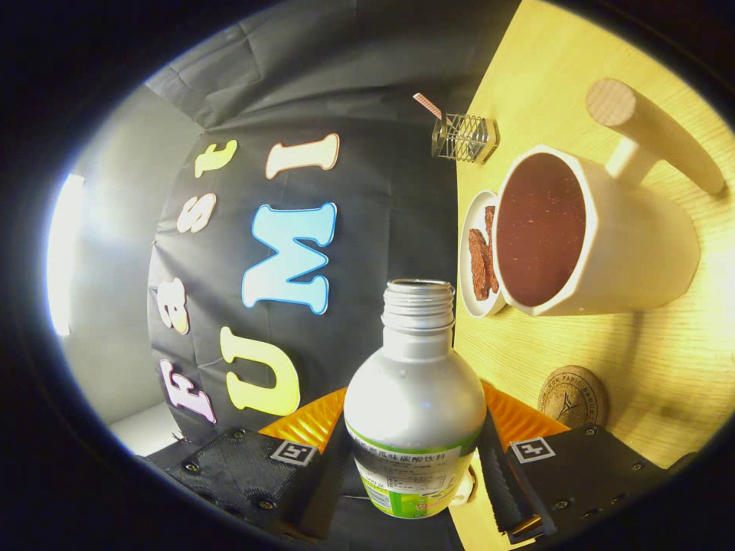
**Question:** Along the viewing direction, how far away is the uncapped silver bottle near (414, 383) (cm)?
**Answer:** 8.5 cm.

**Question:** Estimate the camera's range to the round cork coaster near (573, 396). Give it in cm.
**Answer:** 12.4 cm.

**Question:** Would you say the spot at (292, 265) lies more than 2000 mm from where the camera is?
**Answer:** No.

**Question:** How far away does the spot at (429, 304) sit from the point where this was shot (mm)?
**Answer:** 90 mm.

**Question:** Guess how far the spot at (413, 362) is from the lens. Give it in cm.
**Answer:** 9.0 cm.

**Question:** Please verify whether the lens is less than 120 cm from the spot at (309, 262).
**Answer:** Yes.

